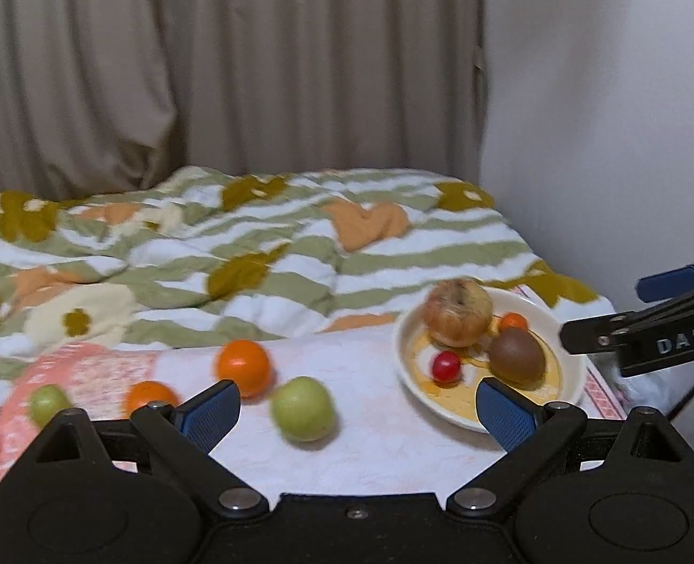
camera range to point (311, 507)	60 mm
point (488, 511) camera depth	57 mm
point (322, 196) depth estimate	1129 mm
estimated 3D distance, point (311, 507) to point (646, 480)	64 mm
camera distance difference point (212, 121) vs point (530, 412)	1189 mm
